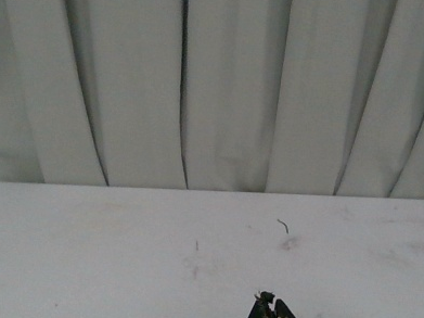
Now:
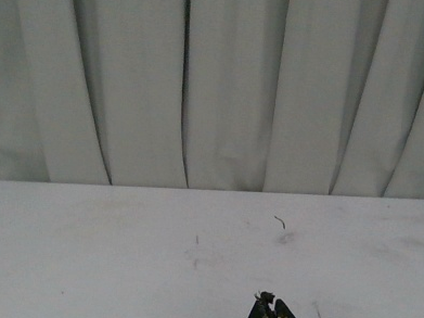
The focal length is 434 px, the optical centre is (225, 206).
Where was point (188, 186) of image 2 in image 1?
[187, 187]
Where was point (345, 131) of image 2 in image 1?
[351, 131]
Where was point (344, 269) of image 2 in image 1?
[349, 278]
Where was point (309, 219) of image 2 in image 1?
[313, 223]
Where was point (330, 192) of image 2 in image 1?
[335, 193]
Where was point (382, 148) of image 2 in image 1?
[389, 148]
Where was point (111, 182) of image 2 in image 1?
[107, 183]
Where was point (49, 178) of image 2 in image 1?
[43, 179]
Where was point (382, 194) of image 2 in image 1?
[388, 195]
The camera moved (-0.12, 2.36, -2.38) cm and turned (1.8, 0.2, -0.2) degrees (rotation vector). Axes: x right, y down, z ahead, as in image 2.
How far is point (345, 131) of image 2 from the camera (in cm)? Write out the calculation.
In image 1: (351, 131)
Lens distortion: small
Without the rotation = (351, 131) rotated by (-1.8, -0.2, 0.2) degrees = (349, 145)
Shift in y = 145 − 131 = 14 px
Pixels from centre = 145 − 206 = -61 px
Depth = (focal length × move down − pixels from centre × move ahead) ÷ shift = (434 × 2.36 − (-61) × (-2.38)) ÷ 14 = (1024.24 − 145.18) ÷ 14 = 879.06 ÷ 14 = 62.8 cm
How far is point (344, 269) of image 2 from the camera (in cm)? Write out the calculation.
In image 1: (349, 278)
Lens distortion: small
Without the rotation = (349, 278) rotated by (-1.8, -0.2, 0.2) degrees = (348, 292)
Shift in y = 292 − 269 = 23 px
Pixels from centre = 292 − 206 = 86 px
Depth = (focal length × move down − pixels from centre × move ahead) ÷ shift = (434 × 2.36 − 86 × (-2.38)) ÷ 23 = (1024.24 − (-204.68)) ÷ 23 = 1228.92 ÷ 23 = 53.4 cm
